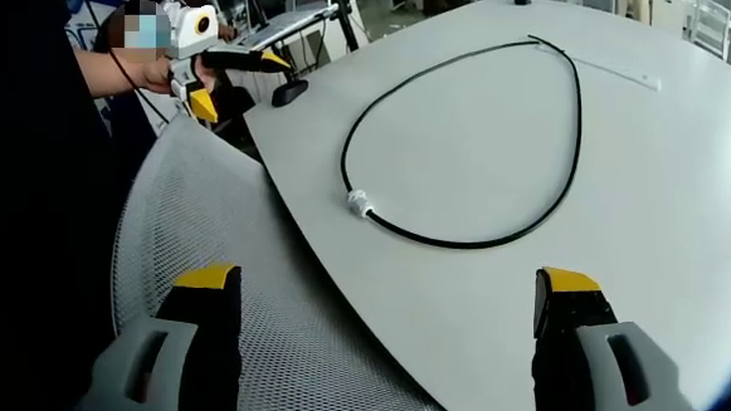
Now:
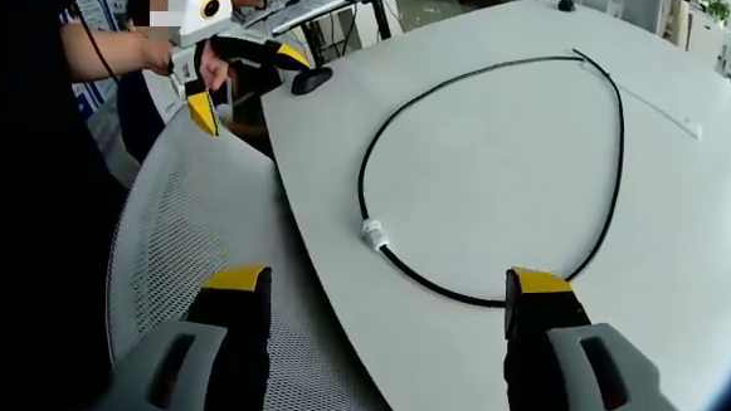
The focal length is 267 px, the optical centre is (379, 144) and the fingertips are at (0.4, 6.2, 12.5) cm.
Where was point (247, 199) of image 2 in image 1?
[240, 194]
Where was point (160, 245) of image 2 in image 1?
[163, 241]
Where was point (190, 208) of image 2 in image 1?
[188, 206]
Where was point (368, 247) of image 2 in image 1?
[355, 216]
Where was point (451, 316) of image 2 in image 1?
[436, 262]
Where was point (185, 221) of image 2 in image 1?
[185, 218]
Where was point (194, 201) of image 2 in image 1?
[193, 196]
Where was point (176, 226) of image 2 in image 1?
[177, 223]
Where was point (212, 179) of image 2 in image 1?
[207, 180]
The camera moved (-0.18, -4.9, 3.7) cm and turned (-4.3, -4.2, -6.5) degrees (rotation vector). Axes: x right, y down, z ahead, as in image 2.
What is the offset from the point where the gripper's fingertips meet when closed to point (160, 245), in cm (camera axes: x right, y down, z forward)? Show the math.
Same point in image 1: (163, 241)
Lens distortion: too large to triangulate
Depth ≈ 15.9 cm
Right of the camera ≈ -18.9 cm
Down from the camera ≈ 8.8 cm
Offset = (right, down, depth) - fingertips = (-18.9, 8.8, 15.9) - (0.4, 6.2, 12.5) = (-19.3, 2.6, 3.4) cm
Between the fingers? no
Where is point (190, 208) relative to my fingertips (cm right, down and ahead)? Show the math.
Same point in image 1: (188, 206)
Lens distortion: too large to triangulate
Depth ≈ 21.8 cm
Right of the camera ≈ -19.4 cm
Down from the camera ≈ 6.6 cm
Offset = (right, down, depth) - fingertips = (-19.4, 6.6, 21.8) - (0.4, 6.2, 12.5) = (-19.8, 0.4, 9.3) cm
Between the fingers? no
